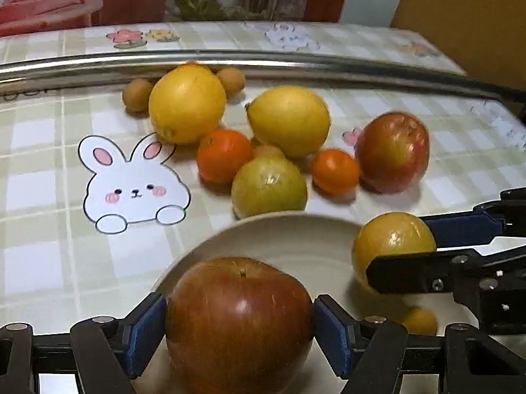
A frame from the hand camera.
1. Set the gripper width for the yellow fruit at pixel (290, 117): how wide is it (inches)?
2 in
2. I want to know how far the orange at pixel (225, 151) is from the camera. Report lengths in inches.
10 in
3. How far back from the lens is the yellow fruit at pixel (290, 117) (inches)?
11 in
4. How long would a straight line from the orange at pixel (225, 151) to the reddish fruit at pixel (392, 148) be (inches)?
5 in
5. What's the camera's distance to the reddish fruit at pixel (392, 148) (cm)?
27 cm
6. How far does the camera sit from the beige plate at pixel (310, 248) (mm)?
232 mm
